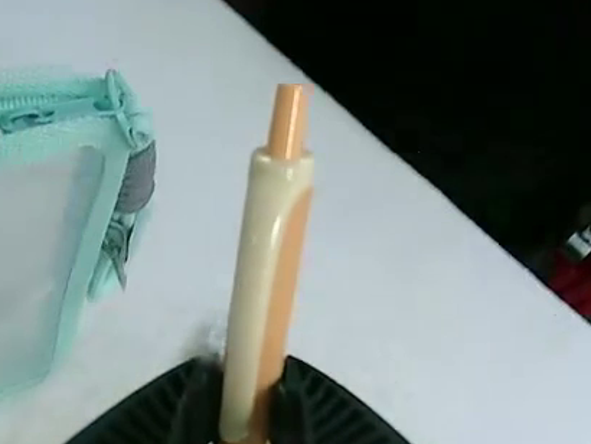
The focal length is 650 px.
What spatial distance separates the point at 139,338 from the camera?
1.211 feet

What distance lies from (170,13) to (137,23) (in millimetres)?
32

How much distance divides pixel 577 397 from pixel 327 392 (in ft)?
1.417

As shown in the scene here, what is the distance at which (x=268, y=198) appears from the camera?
0.119m

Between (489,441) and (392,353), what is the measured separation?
0.088m

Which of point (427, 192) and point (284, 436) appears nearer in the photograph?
point (284, 436)

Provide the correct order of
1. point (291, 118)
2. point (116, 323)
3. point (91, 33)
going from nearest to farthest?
point (291, 118) < point (116, 323) < point (91, 33)

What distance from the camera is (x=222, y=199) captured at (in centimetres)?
44.5

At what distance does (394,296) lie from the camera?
1.521 ft

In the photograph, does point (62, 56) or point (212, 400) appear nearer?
point (212, 400)

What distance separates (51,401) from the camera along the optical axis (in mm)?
331

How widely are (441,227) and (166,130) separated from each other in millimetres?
225

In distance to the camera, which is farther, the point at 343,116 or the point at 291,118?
the point at 343,116

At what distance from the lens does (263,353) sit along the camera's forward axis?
126 mm

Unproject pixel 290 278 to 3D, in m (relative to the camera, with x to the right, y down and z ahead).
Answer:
(-0.001, 0.011, 0.127)

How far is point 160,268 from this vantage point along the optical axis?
1.303 feet

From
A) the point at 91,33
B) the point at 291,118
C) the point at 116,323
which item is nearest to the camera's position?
the point at 291,118

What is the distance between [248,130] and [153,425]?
1.290 ft

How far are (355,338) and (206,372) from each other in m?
0.317

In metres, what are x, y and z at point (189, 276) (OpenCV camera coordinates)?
(-0.066, 0.034, 0.403)

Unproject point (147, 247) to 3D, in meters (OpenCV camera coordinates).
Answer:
(-0.092, 0.016, 0.402)

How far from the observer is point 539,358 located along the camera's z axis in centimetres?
49.1

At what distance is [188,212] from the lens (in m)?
0.428
